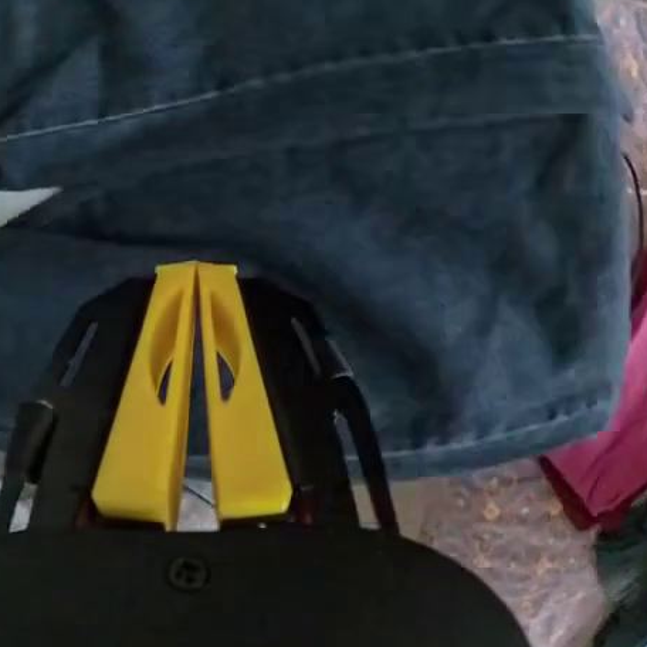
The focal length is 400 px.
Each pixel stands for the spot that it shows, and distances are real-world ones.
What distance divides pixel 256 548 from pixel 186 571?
0.034ft

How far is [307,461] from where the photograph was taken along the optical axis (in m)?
0.072

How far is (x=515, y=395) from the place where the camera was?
0.236 metres

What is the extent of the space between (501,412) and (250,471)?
0.694ft

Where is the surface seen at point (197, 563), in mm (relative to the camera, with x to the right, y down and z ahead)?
(-15, 34, 49)

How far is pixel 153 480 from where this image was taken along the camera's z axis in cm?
6.2

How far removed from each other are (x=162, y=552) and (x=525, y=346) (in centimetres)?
22.8

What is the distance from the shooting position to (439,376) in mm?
228

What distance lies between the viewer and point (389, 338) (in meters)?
0.224

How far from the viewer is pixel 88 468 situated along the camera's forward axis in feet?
0.194

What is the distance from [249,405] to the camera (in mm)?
78

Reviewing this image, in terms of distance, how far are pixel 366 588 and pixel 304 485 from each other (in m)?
0.021

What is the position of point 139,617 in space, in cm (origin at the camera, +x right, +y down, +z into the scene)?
(-2.0, 3.9, 4.1)

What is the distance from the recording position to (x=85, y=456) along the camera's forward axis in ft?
0.198

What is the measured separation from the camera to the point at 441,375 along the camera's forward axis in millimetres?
228

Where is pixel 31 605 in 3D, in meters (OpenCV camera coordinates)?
(-0.034, 0.040, 0.036)
